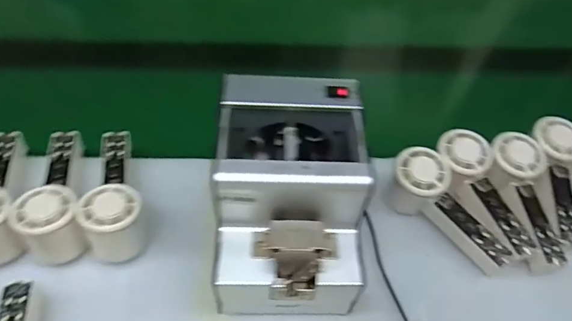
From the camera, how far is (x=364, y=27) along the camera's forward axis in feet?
2.881

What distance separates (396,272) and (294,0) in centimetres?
61.1

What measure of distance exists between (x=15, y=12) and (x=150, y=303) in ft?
2.370

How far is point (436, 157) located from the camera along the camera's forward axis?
0.449 meters

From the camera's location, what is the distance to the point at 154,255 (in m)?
0.433

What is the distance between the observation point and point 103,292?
0.402m

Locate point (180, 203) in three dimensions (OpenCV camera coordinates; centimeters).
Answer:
(-11.3, 4.7, 45.8)

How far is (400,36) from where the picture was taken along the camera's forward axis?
2.924 feet

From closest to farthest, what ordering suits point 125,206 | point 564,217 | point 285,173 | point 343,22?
1. point 285,173
2. point 125,206
3. point 564,217
4. point 343,22

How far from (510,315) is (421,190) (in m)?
0.154

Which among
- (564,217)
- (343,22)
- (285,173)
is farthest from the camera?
(343,22)

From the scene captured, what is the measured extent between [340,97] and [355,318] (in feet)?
0.680

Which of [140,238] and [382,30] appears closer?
[140,238]

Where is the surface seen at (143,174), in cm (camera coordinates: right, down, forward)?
(-15.3, 1.6, 46.0)

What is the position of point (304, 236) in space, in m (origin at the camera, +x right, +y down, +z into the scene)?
(0.015, 0.064, 0.347)

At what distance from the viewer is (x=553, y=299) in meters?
0.443

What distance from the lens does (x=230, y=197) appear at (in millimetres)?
335

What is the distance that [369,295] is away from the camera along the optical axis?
0.406 meters

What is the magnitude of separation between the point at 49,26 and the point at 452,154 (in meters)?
0.816

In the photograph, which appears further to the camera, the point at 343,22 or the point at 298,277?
the point at 343,22

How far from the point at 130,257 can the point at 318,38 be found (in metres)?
0.633

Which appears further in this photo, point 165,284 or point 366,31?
point 366,31

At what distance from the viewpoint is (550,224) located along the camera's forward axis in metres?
0.436
